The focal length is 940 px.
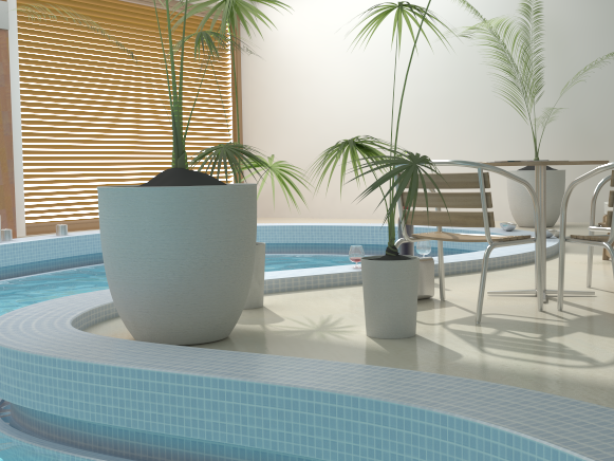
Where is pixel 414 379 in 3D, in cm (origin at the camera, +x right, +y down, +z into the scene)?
(32, 44, 276)

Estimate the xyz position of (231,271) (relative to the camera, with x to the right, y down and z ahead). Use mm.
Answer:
(-300, 163, 3751)

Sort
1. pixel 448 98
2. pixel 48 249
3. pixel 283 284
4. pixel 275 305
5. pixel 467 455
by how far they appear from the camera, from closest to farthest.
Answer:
pixel 467 455, pixel 275 305, pixel 283 284, pixel 48 249, pixel 448 98

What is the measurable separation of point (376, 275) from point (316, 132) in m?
9.62

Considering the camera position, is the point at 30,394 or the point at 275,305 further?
the point at 275,305

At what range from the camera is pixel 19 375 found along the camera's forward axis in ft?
11.0

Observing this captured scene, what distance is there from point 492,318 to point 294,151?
371 inches

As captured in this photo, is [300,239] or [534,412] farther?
[300,239]

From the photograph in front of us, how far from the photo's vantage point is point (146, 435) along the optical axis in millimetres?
3142

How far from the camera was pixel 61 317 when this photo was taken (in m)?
4.07

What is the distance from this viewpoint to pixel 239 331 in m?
4.10

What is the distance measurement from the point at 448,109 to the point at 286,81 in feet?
8.49

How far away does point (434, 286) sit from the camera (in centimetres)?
554

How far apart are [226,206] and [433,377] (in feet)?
4.18

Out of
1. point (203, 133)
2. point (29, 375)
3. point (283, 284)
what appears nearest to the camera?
point (29, 375)

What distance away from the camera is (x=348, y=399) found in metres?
2.60

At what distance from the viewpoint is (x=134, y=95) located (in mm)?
12488

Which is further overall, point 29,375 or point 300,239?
point 300,239

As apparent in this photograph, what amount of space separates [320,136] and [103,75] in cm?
315

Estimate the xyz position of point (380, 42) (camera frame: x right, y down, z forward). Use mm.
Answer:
(1000, -2533, 12663)

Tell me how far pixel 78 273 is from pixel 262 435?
21.7 ft

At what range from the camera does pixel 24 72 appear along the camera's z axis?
10909mm

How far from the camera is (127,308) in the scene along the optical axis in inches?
148
